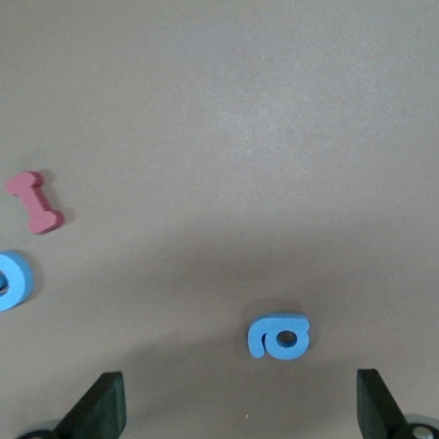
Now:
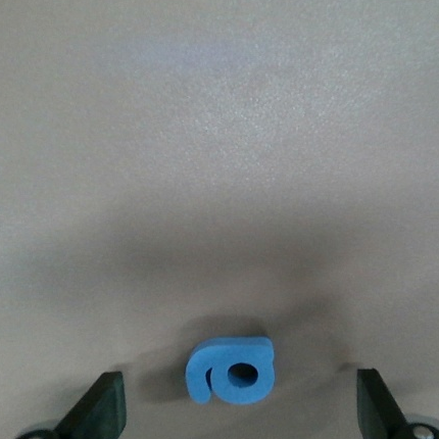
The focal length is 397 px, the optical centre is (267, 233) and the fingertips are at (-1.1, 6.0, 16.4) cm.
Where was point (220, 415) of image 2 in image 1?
[269, 366]
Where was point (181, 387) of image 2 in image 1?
[244, 346]
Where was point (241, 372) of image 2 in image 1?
[286, 336]
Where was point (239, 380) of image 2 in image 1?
[284, 342]
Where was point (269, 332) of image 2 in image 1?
[306, 310]
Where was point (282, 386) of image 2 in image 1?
[314, 347]
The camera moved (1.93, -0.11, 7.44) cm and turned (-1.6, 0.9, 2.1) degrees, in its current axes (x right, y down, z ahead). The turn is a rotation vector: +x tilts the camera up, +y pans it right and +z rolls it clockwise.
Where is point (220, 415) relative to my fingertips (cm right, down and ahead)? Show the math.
Same point in image 1: (269, 366)
Lens distortion: small
Without the rotation = (269, 366) rotated by (1.6, -0.9, -2.1) degrees = (267, 354)
Disparity in y = 354 − 415 = -61 px
Pixels from centre = 354 − 233 = 121 px
Depth = (focal length × move down − pixels from centre × move ahead) / disparity = (397 × (-0.11) − 121 × 7.44) / (-61) = (-43.67 − 900.24) / (-61) = -943.91 / (-61) = 15.5 cm
Right of the camera = (x − centre x) × depth / focal length = (220 − 267) × 15.5 / 397 = -1.8 cm
Down from the camera = (y − centre y) × depth / focal length = (415 − 233) × 15.5 / 397 = 7.1 cm
Offset = (right, down, depth) − fingertips = (-1.8, 7.1, 15.5) − (-1.1, 6.0, 16.4) = (-0.7, 1.1, -0.9) cm
Between the fingers? maybe
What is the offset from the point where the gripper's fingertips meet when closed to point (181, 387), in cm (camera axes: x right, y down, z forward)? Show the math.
Same point in image 1: (244, 346)
Lens distortion: small
Without the rotation = (244, 346) rotated by (1.6, -0.9, -2.1) degrees = (242, 335)
Disparity in x = 242 − 181 = 61 px
Pixels from centre = 242 − 267 = -25 px
Depth = (focal length × move right − pixels from centre × move ahead) / disparity = (397 × 1.93 − (-25) × 7.44) / 61 = (766.21 − (-186)) / 61 = 952.21 / 61 = 15.6 cm
Right of the camera = (x − centre x) × depth / focal length = (181 − 267) × 15.6 / 397 = -3.4 cm
Down from the camera = (y − centre y) × depth / focal length = (387 − 233) × 15.6 / 397 = 6.1 cm
Offset = (right, down, depth) − fingertips = (-3.4, 6.1, 15.6) − (-1.1, 6.0, 16.4) = (-2.3, 0.1, -0.8) cm
Between the fingers? maybe
